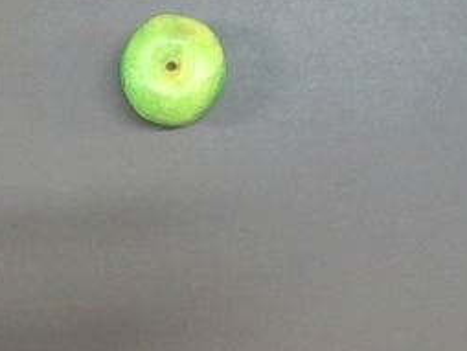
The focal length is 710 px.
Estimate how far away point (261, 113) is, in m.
0.579
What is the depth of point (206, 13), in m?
0.564
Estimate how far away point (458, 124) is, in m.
0.577
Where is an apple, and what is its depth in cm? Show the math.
Pixel: (171, 59)
Endpoints: (172, 15), (172, 125)
Apparent span = 125 - 15 = 110 px
True span ≈ 7.9 cm
Depth = focal length * true span / apparent span = 710 * 7.9 / 110 = 51.0 cm
